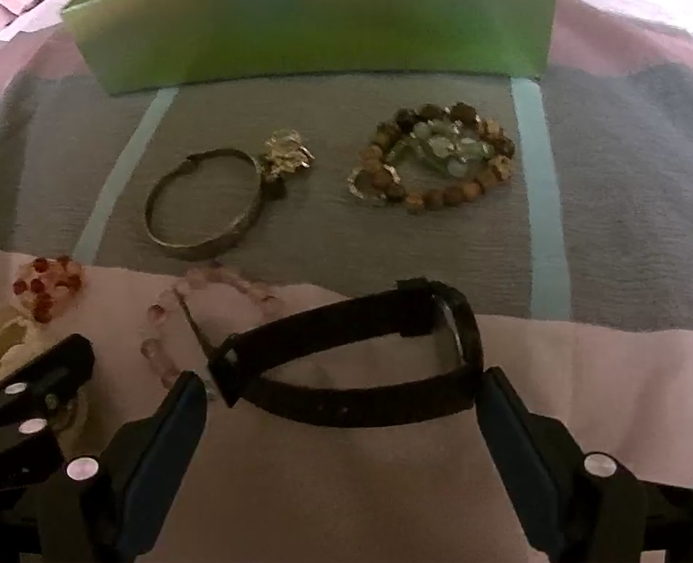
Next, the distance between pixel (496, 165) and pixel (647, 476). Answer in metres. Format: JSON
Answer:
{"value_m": 0.13}
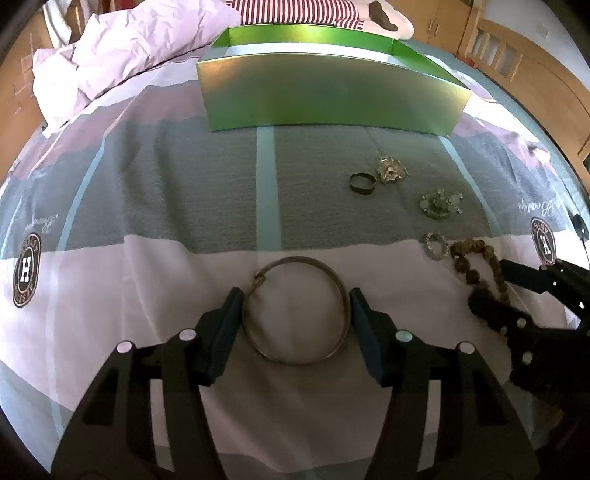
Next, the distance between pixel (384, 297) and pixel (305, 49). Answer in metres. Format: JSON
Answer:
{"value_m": 0.36}
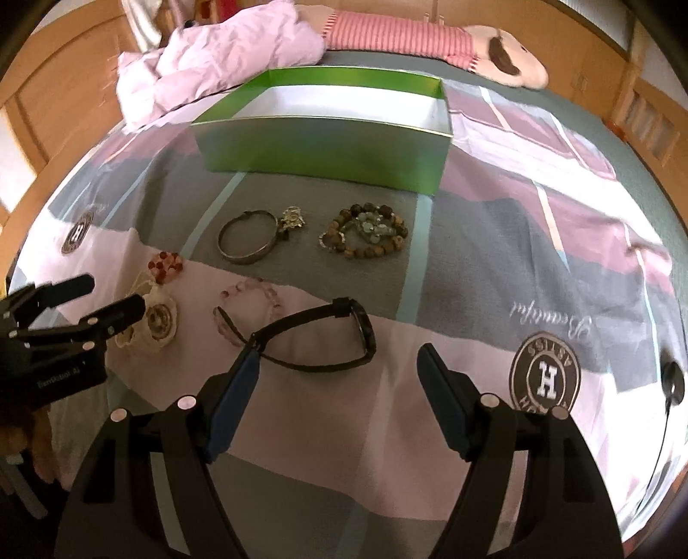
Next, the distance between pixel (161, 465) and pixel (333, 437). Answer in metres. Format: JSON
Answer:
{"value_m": 0.13}
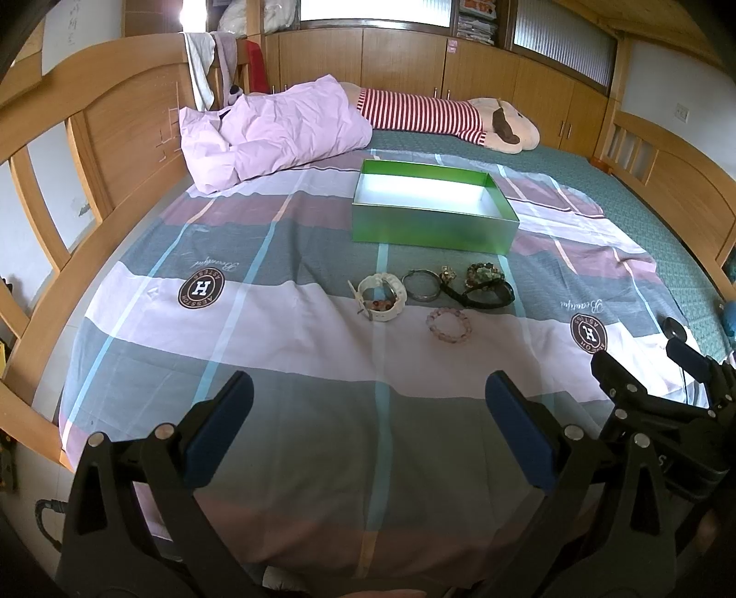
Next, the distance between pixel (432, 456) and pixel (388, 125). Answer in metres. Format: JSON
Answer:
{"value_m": 1.10}
